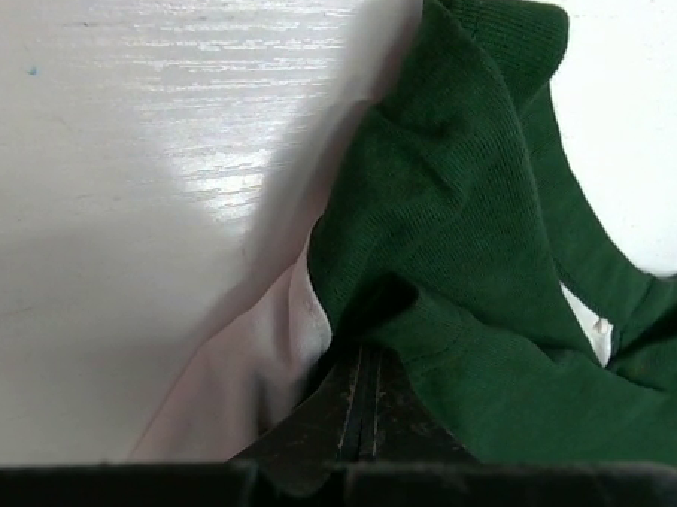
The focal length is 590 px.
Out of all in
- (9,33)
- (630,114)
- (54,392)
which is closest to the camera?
(9,33)

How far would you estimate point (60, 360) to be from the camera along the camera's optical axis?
0.378 ft

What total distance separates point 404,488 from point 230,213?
3.77 inches

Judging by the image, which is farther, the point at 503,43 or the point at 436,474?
the point at 503,43

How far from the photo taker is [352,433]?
0.088m

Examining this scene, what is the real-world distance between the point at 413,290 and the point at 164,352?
0.059 m

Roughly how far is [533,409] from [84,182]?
0.163 meters

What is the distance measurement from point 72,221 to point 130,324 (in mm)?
24

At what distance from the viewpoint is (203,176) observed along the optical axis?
4.57 inches

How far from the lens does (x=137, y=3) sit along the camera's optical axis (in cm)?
10.0

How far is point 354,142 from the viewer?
128 millimetres

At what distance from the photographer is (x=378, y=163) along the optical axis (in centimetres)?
12.9

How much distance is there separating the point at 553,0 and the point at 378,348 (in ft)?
0.315

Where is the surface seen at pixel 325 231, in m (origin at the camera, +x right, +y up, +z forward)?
(-0.003, 0.005, 0.130)

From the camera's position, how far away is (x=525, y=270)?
0.545ft

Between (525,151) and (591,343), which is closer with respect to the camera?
(525,151)

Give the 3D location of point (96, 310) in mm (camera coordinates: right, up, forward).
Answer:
(-46, -11, 115)

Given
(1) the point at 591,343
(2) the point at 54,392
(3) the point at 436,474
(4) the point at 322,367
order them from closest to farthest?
(3) the point at 436,474, (2) the point at 54,392, (4) the point at 322,367, (1) the point at 591,343

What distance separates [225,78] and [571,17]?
9.3 cm

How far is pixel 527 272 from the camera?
16.7 cm

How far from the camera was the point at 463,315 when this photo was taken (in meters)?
0.157

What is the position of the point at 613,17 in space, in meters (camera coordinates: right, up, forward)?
(0.075, 0.065, 0.156)
